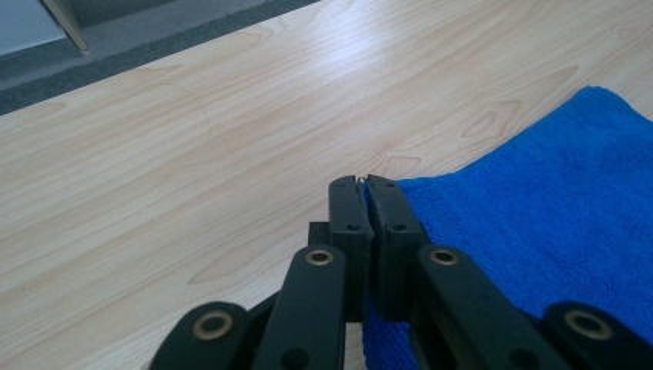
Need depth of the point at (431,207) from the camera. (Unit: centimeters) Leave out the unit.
19.6
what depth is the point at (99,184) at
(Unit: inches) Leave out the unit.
8.2
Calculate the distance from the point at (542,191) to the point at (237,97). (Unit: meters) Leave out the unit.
0.214
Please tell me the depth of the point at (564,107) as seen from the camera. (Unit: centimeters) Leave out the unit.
24.1
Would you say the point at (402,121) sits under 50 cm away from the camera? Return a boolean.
true
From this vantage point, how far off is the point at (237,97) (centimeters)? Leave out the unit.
24.7
